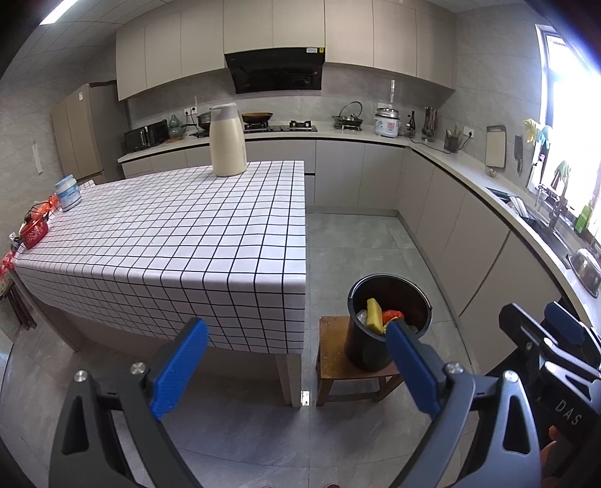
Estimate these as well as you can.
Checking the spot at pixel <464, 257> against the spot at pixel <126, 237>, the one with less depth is the spot at pixel <126, 237>.
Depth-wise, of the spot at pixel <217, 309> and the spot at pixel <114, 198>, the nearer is the spot at pixel <217, 309>.
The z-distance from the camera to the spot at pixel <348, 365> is 66.7 centimeters.
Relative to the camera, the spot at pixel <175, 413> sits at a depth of 83.0 centimeters.
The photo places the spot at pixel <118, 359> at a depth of 101.4 centimeters.
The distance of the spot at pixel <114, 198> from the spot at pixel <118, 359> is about 100.9 centimeters.
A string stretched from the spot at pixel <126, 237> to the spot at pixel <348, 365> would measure 75.5 centimeters.
